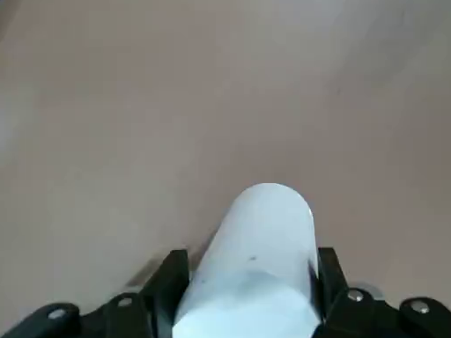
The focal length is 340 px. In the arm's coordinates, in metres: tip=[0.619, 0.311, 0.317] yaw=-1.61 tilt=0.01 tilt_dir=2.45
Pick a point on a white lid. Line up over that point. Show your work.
White lid: pixel (259, 260)
Where the gripper would land: (254, 258)
Gap right in the image ≈ 0.004 m
Gap up in the image ≈ 0.015 m
Image right, in the arm's axes = (cos(yaw), sin(yaw)) = (cos(-1.61), sin(-1.61)) = (-0.039, -0.999)
Image up, in the arm's axes = (-sin(yaw), cos(yaw)) = (0.999, -0.039)
Move = gap right * image right + gap up * image up = 0.004 * (-0.039, -0.999) + 0.015 * (0.999, -0.039) = (0.015, -0.005) m
Goal = tip + move = (0.619, 0.311) + (0.015, -0.005) = (0.634, 0.306) m
Distance to move = sqrt(0.015^2 + (-0.005)^2) = 0.016 m
Lined up before moving (within 0.02 m)? 0.016 < 0.02, so yes
